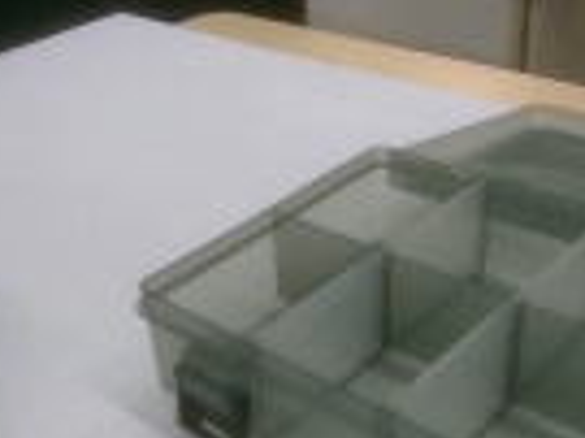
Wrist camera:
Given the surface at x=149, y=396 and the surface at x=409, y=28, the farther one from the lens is the surface at x=409, y=28.
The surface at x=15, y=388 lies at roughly 316 mm from the camera.
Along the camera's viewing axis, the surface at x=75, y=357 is 330 mm out.
